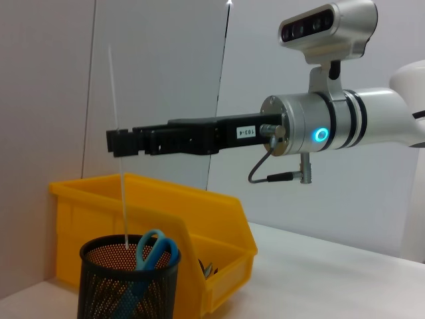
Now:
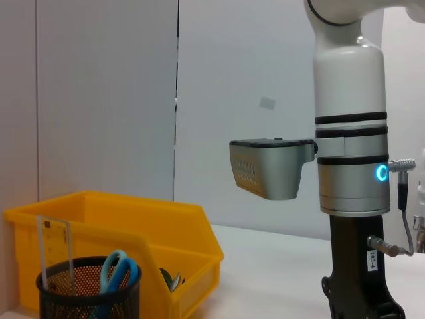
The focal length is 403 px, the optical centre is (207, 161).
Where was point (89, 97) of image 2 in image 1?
[137, 81]
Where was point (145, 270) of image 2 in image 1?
[183, 252]
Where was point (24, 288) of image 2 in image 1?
[61, 261]
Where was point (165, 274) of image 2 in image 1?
[199, 261]
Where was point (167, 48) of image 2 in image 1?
[216, 40]
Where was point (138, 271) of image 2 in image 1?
[178, 252]
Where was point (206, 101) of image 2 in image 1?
[249, 96]
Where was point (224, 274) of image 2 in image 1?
[255, 270]
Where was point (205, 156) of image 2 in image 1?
[243, 152]
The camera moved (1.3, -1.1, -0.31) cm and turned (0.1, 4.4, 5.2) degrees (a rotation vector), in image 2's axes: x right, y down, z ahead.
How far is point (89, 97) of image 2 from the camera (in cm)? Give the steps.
In image 1: (137, 81)
Lens distortion: small
With the camera's turn undone = (137, 81) rotated by (-0.1, -4.4, -5.2) degrees = (98, 89)
Disparity in x = 98 − 89 = 9 px, too small to triangulate
Depth by eye ≈ 58.8 cm
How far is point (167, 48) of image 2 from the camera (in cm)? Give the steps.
In image 1: (216, 40)
Lens distortion: small
With the camera's turn undone = (216, 40) rotated by (-0.1, -4.4, -5.2) degrees = (174, 42)
Disparity in x = 174 − 167 = 7 px, too small to triangulate
Depth by eye ≈ 81.1 cm
